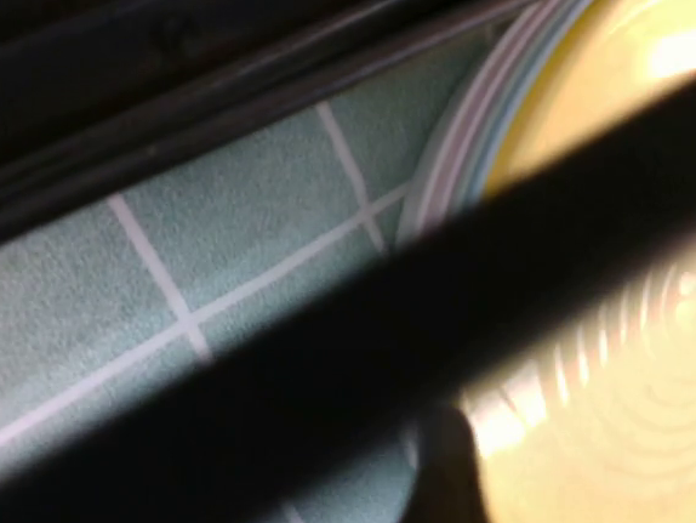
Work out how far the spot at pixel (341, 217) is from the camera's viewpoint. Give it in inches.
Its depth is about 7.1 in.
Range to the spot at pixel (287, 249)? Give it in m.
It's about 0.173 m away.
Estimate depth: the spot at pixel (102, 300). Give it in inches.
Approximately 6.1 in.
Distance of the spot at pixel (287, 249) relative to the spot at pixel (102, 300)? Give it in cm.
~4.3 cm
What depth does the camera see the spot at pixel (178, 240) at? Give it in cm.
16.0 cm, roughly.
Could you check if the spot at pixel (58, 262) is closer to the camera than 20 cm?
yes
